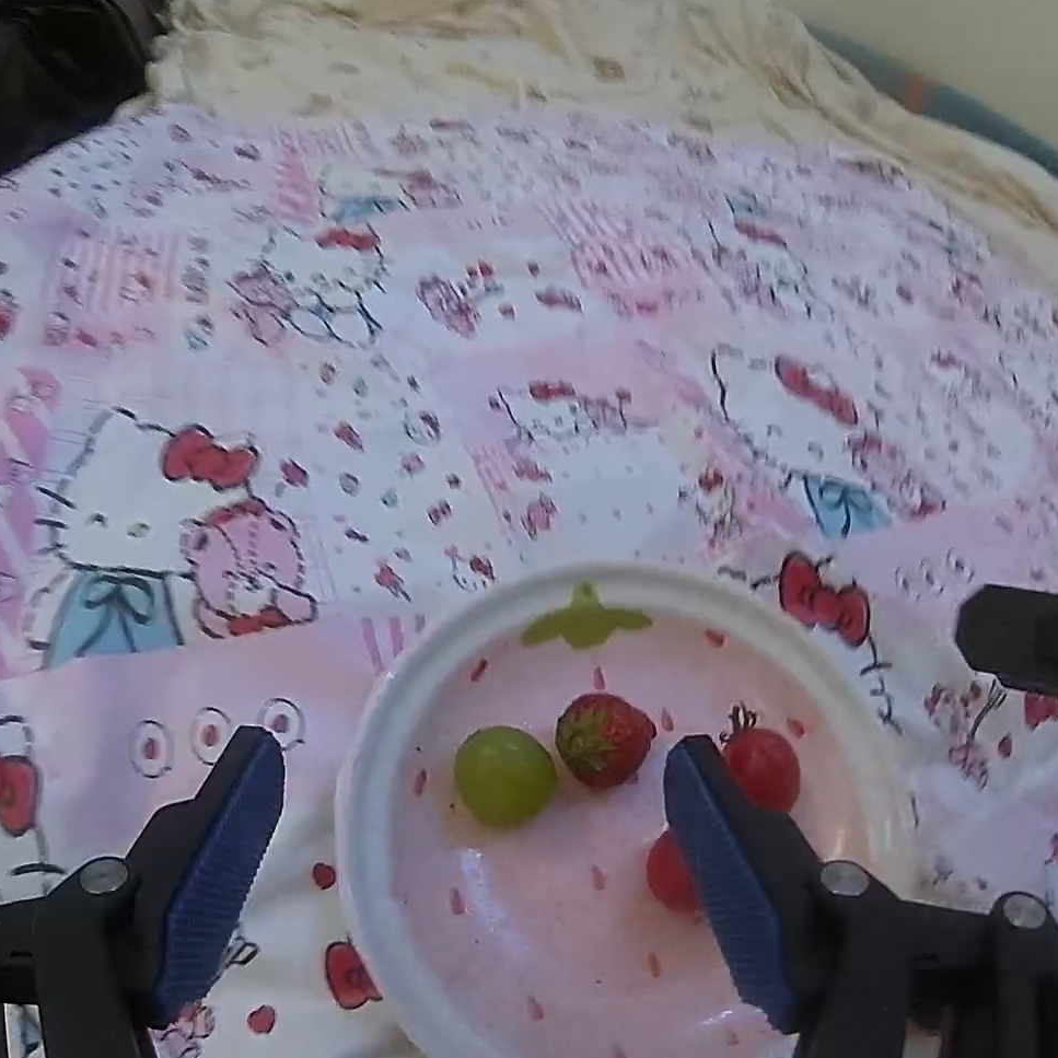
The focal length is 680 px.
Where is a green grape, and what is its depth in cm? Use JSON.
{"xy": [503, 776], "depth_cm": 19.6}
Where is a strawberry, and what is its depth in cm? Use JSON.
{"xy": [602, 740], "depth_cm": 20.6}
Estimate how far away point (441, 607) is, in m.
0.236
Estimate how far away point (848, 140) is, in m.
0.748
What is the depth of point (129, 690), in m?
0.198
